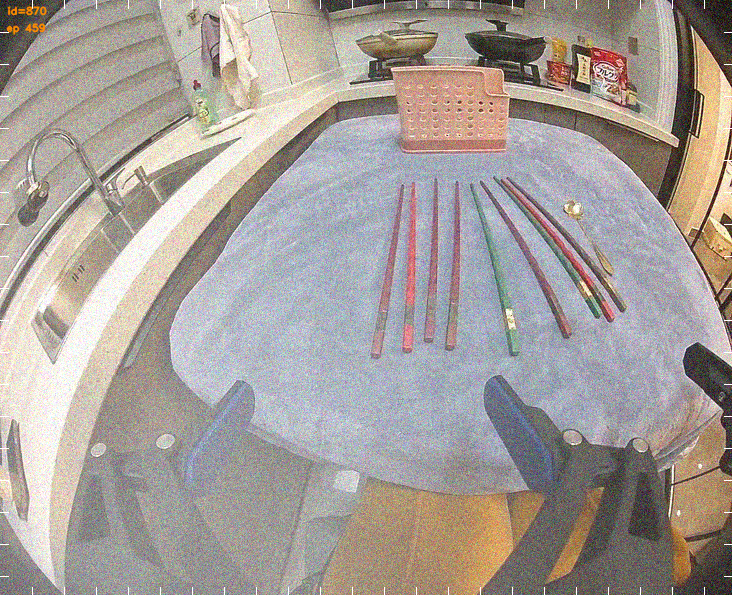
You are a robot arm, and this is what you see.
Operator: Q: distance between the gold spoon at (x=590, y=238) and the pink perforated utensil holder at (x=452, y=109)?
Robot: 27.1 centimeters
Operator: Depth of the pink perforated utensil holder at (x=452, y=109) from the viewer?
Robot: 34.4 centimeters
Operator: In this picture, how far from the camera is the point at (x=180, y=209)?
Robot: 31.6 centimeters
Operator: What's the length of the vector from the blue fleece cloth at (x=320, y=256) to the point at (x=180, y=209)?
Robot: 22.8 centimeters
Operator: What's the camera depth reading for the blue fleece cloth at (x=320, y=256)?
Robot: 28.3 centimeters
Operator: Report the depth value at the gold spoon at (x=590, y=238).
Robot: 24.4 centimeters
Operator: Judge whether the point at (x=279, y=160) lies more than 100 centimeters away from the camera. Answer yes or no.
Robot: no
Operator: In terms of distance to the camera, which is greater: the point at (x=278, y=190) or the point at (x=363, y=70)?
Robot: the point at (x=363, y=70)
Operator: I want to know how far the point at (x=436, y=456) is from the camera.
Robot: 15.6 centimeters
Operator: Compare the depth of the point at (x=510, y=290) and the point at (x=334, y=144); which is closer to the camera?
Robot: the point at (x=510, y=290)
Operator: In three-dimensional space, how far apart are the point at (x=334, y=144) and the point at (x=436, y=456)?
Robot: 53.3 centimeters
